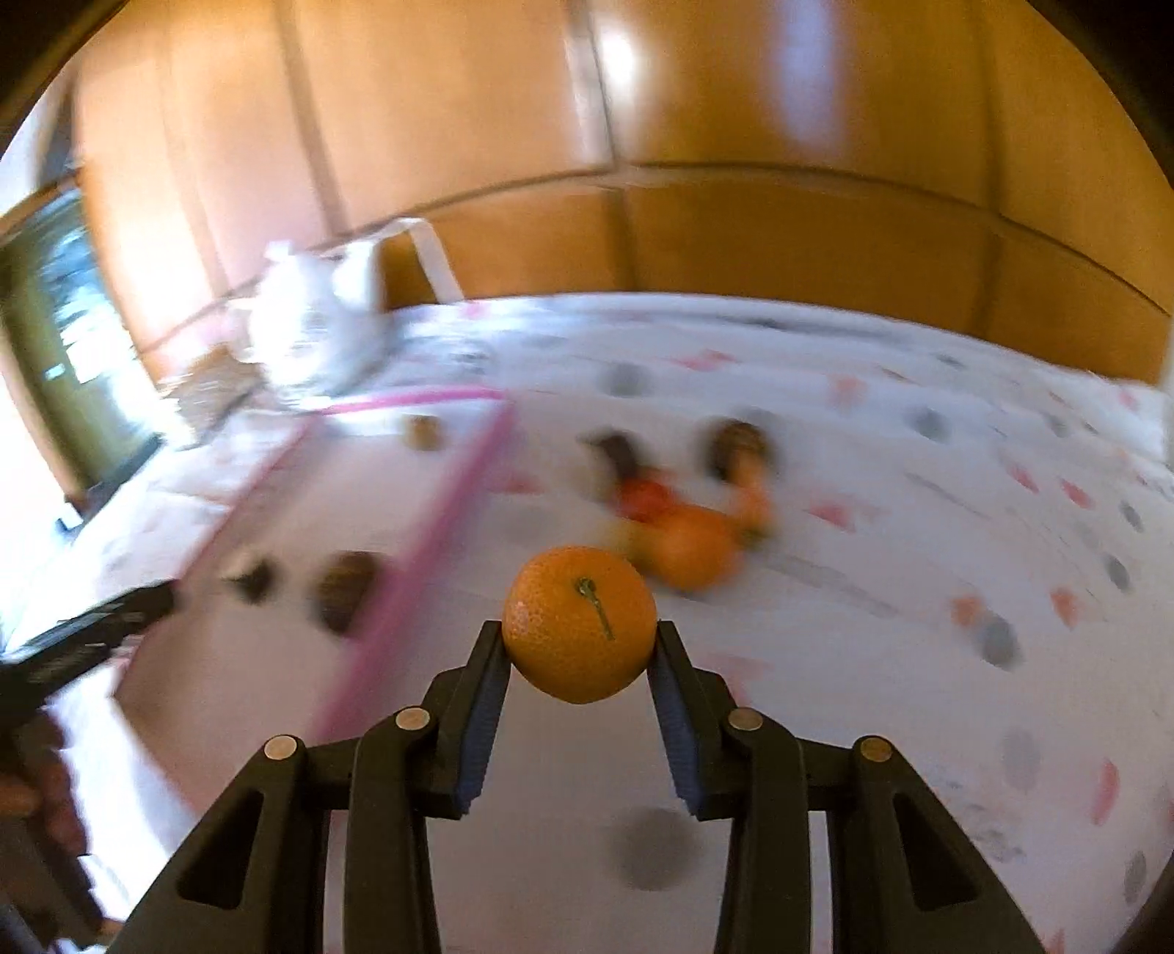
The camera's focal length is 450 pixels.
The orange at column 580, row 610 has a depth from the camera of 0.101m.
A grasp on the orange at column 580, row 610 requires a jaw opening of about 0.037m.
